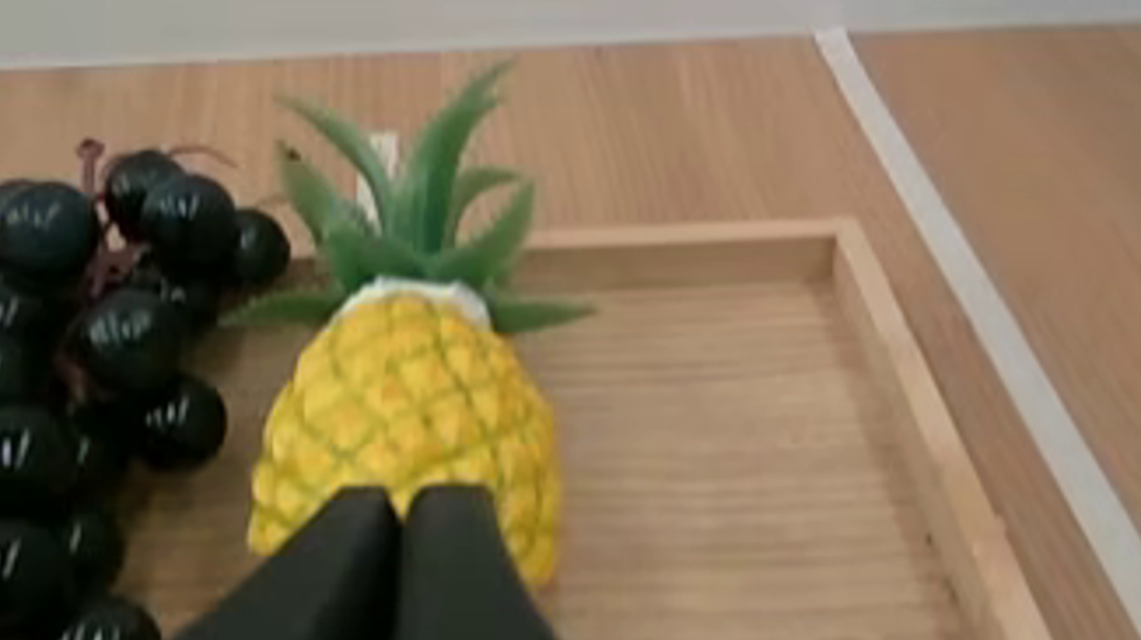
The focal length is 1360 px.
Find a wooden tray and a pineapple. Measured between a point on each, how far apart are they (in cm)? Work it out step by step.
Wooden tray: at (789, 592), depth ≈ 27.6 cm
Pineapple: at (407, 393), depth ≈ 24.1 cm
Offset in the image plane ≈ 8.7 cm
Depth offset = 27.6 - 24.1 = 3.5 cm
Distance = √(offset in the image plane² + depth offset²) = √(8.7² + 3.5²) = 9.4 cm
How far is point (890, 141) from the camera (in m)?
0.441
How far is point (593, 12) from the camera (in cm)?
49.5
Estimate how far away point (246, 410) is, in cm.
32.1
